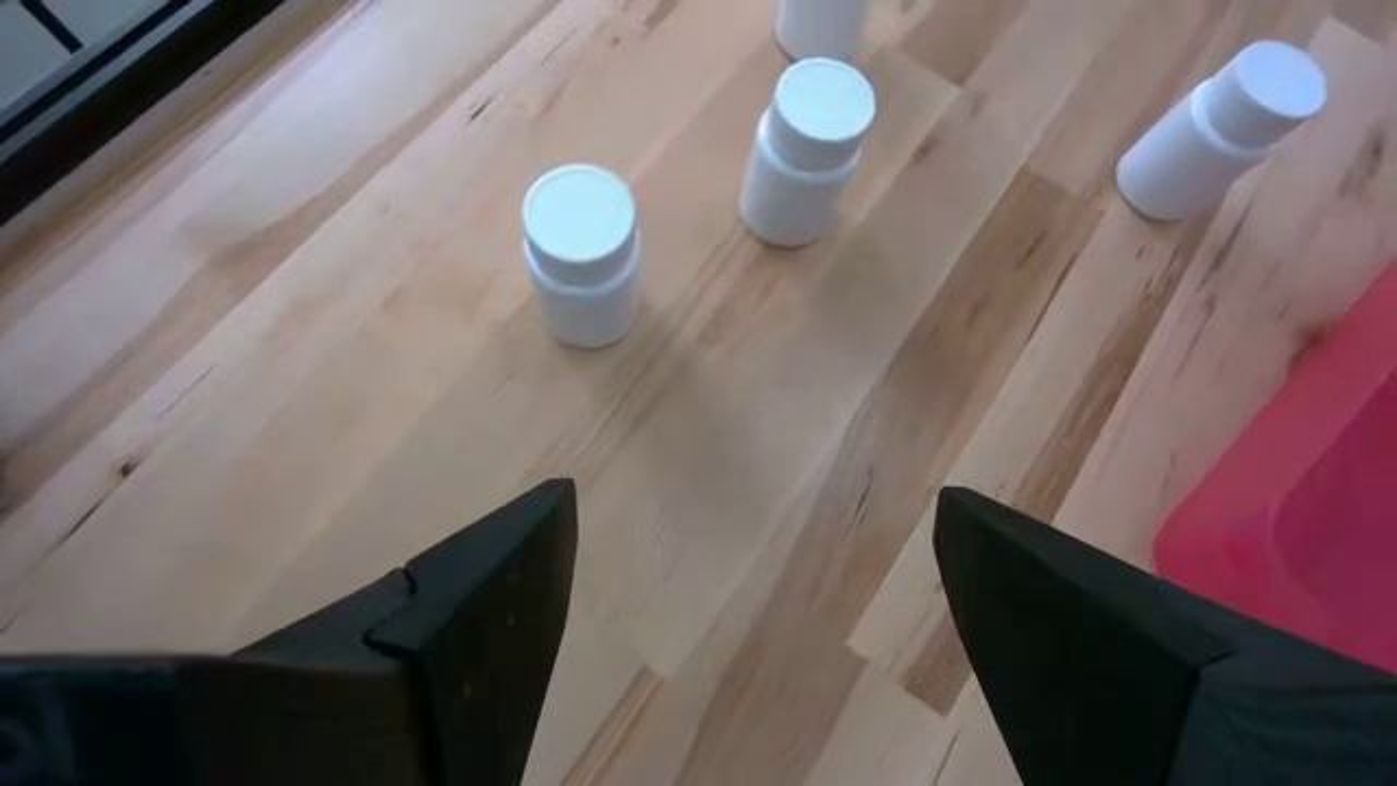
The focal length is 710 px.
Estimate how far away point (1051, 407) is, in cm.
29.3
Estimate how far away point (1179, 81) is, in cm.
35.3
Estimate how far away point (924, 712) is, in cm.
25.2
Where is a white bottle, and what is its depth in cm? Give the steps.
Position in the image: (1219, 132)
Edges: (1189, 96), (1252, 165)
Apparent span = sqrt((1252 - 1189)^2 + (165 - 96)^2) = 93 px
Real span ≈ 3.7 cm
Depth = focal length * real span / apparent span = 710 * 3.7 / 93 = 28.2 cm
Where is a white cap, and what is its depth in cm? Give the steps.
Position in the image: (579, 204)
Edges: (579, 164), (579, 284)
Apparent span = 284 - 164 = 120 px
Real span ≈ 3.9 cm
Depth = focal length * real span / apparent span = 710 * 3.9 / 120 = 23.1 cm
